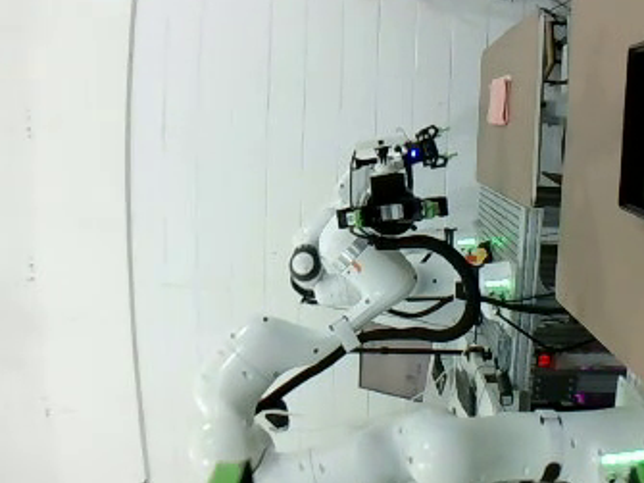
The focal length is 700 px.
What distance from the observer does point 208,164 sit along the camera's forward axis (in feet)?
11.838

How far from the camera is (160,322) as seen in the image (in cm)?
372.3

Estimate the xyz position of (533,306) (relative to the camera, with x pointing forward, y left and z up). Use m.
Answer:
(2.020, -0.644, -0.199)

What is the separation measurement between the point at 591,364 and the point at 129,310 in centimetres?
249.4

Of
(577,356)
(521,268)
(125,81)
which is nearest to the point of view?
(521,268)

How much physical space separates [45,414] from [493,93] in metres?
3.070

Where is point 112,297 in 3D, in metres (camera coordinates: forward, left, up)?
(3.695, 1.171, -0.295)

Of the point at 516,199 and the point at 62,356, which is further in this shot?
the point at 62,356

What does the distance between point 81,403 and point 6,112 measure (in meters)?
1.693

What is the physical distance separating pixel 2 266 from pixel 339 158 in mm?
2004

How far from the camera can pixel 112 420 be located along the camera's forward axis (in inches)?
149.70

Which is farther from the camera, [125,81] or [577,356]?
[125,81]

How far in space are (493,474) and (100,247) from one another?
3089 millimetres

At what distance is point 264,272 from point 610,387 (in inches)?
80.28

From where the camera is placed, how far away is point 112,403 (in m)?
3.786

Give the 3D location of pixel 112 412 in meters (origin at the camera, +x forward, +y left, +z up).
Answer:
(3.797, 1.241, -0.968)

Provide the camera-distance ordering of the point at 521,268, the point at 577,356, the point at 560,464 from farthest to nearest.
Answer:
the point at 577,356
the point at 521,268
the point at 560,464

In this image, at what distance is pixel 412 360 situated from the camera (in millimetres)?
3253

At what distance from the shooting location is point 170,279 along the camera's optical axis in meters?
3.689

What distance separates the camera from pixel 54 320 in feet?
12.159

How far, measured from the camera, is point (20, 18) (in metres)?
3.463

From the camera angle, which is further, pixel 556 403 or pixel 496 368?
pixel 496 368

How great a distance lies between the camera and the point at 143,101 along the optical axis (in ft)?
11.657
